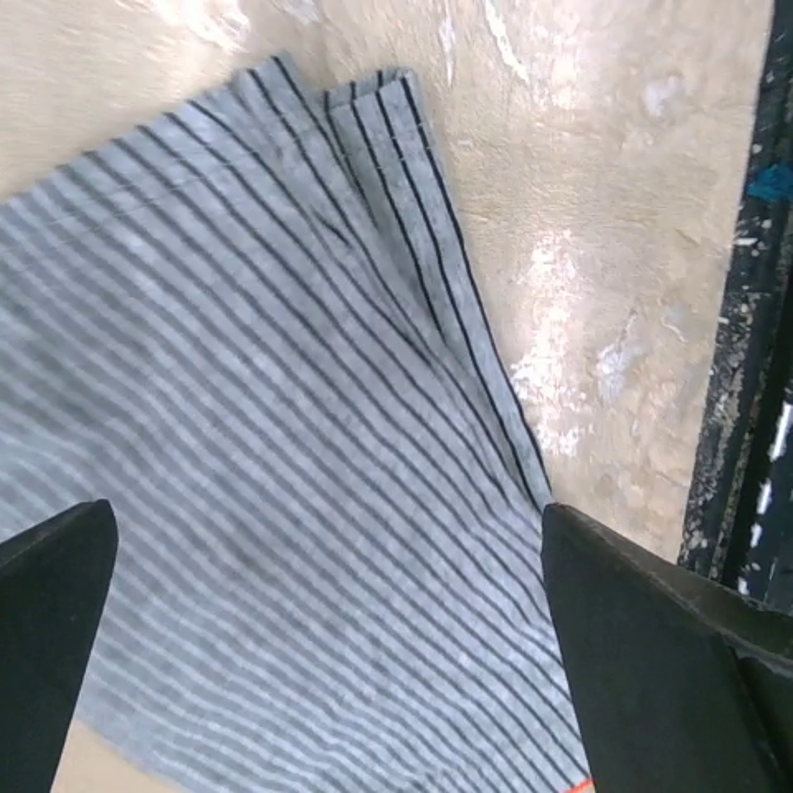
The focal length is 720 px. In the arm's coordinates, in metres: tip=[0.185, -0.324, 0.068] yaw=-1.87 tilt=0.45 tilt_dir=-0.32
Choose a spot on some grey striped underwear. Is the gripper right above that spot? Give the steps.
Grey striped underwear: at (184, 342)
Going straight down, the gripper lands at: (331, 414)
Error right in the image: about -0.038 m
Error up in the image: about 0.022 m
Image right, in the arm's axes = (cos(yaw), sin(yaw)) = (cos(-1.87), sin(-1.87)) = (-0.295, -0.956)
Image up, in the arm's axes = (-sin(yaw), cos(yaw)) = (0.956, -0.295)
Move = error right * image right + error up * image up = -0.038 * (-0.295, -0.956) + 0.022 * (0.956, -0.295) = (0.032, 0.030) m
Goal = tip + move = (0.185, -0.324) + (0.032, 0.030) = (0.217, -0.294) m
Distance to move = sqrt(0.032^2 + 0.030^2) = 0.044 m
Lined up (within 0.02 m)? 0.044 >= 0.02, so no
